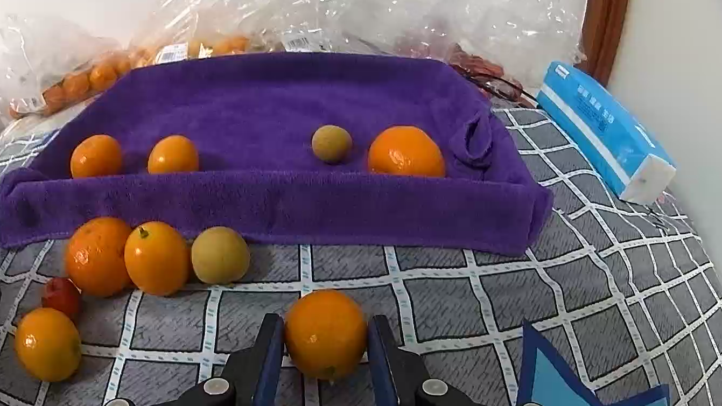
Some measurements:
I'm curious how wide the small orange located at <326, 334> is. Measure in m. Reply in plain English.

The breadth of the small orange located at <326, 334> is about 0.027 metres.

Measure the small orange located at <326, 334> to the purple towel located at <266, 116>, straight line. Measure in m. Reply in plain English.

The segment joining the small orange located at <326, 334> and the purple towel located at <266, 116> has a length of 0.206 metres.

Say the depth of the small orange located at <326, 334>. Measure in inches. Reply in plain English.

The z-distance from the camera to the small orange located at <326, 334> is 4.0 inches.

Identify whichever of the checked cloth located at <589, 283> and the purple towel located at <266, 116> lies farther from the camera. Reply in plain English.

In this photo, of the checked cloth located at <589, 283> and the purple towel located at <266, 116>, the more distant one is the purple towel.

